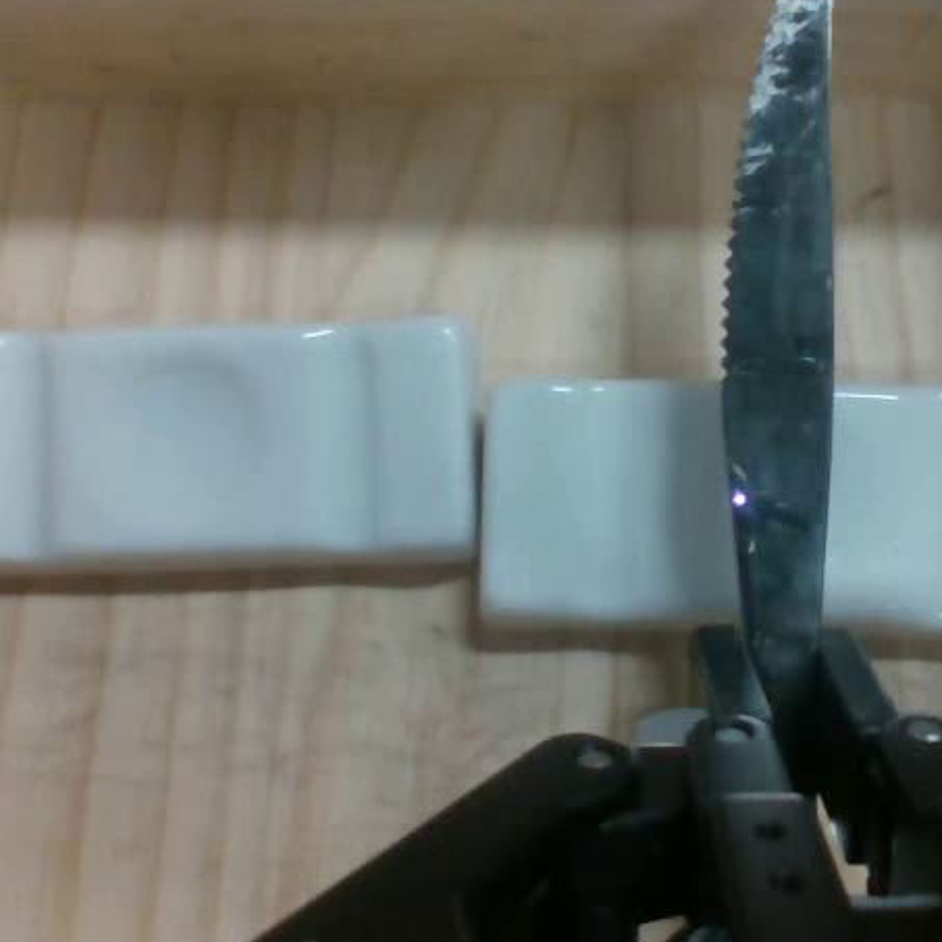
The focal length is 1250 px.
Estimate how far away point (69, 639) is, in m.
0.233
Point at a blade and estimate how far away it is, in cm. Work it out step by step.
Location: (780, 265)
Endpoints: (726, 354), (832, 354)
Apparent size = 832 - 726 = 106 px
Physical size ≈ 1.5 cm
Distance from the camera = focal length · physical size / apparent size = 1250 · 1.5 / 106 = 17.7 cm
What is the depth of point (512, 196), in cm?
25.0
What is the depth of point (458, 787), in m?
0.224
